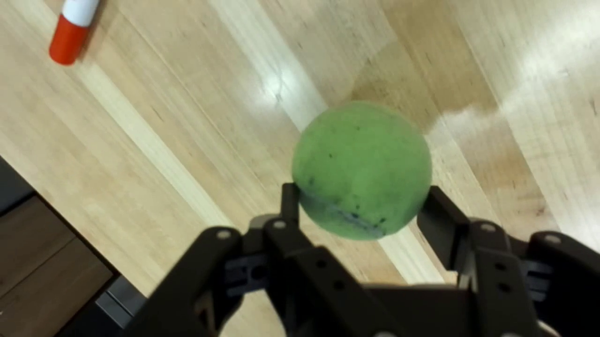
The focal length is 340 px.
* **the green ball real width:** 6.1 centimetres
* **the green ball observed depth:** 13.8 centimetres
* **est. distance the green ball near (361, 166) to the red-capped white marker near (76, 18):** 19.8 centimetres
